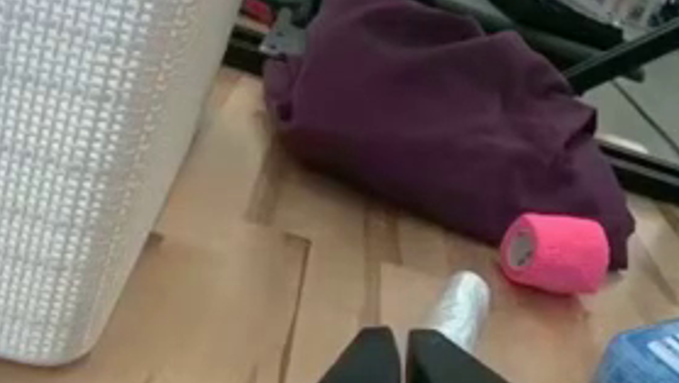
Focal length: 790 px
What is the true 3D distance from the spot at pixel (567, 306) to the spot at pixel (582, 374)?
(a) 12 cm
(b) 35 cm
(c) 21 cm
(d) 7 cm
(d)
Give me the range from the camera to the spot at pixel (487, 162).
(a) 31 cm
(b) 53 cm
(b)
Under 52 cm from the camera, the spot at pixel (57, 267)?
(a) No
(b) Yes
(b)
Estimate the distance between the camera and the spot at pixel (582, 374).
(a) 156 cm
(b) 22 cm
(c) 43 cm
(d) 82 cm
(c)
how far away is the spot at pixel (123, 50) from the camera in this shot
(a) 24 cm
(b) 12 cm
(a)
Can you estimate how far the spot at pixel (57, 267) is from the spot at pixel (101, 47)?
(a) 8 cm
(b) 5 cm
(a)
